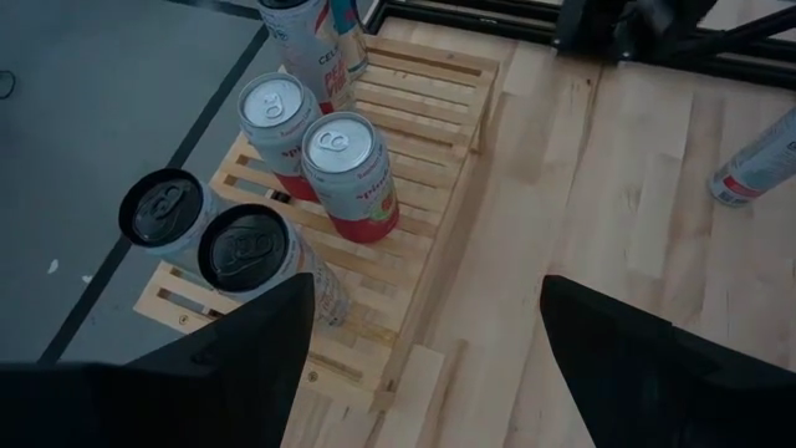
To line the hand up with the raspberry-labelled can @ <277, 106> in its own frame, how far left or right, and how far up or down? 10.7 cm to the left; 3.7 cm up
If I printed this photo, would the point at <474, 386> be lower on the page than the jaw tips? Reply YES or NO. YES
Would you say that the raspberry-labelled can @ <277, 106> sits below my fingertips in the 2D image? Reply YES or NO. NO
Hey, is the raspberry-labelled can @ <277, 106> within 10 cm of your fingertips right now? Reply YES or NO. NO
